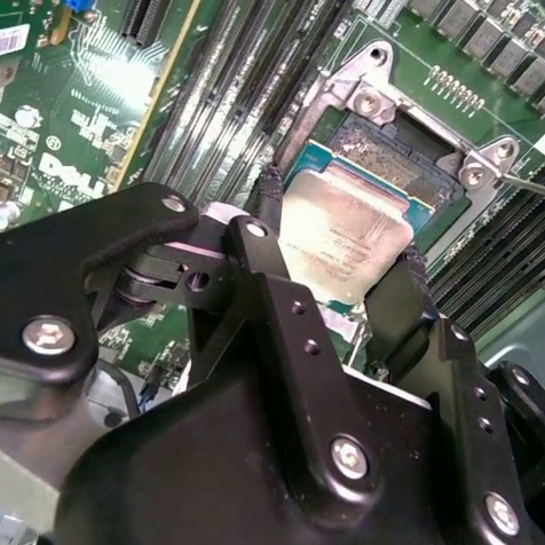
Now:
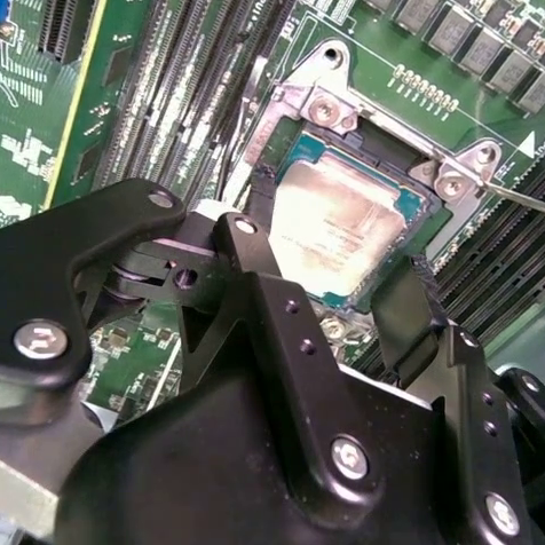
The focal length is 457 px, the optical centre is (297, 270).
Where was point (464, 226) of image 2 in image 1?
[481, 214]
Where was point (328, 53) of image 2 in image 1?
[373, 52]
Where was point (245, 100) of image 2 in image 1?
[297, 89]
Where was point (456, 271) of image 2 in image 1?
[471, 256]
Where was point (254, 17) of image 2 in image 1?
[312, 17]
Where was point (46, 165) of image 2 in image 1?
[109, 139]
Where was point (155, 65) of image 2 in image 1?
[220, 55]
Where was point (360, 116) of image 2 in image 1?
[398, 109]
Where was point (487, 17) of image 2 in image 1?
[514, 28]
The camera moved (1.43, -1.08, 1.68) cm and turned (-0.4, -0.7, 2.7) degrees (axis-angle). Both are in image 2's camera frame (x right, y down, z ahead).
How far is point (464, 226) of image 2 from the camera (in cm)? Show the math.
Same point in image 1: (481, 214)
Lens distortion: small
With the camera's turn undone = (481, 214) rotated by (0.4, 0.7, -2.7) degrees = (485, 202)
Shift in y = 202 - 226 = -24 px
Pixels from centre = 202 - 270 = -68 px
Depth = (focal length * move down - pixels from centre * move ahead) / shift = (457 * (-1.08) - (-68) * 1.68) / (-24) = (-493.56 - (-114.24)) / (-24) = -379.32 / (-24) = 15.8 cm
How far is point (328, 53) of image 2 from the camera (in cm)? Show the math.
Same point in image 1: (373, 52)
Lens distortion: small
With the camera's turn undone = (373, 52) rotated by (0.4, 0.7, -2.7) degrees = (369, 44)
Shift in x = 369 - 328 = 41 px
Pixels from centre = 369 - 297 = 72 px
Depth = (focal length * move right - pixels from centre * move ahead) / shift = (457 * 1.43 - 72 * 1.68) / 41 = (653.51 - 120.96) / 41 = 532.55 / 41 = 13.0 cm
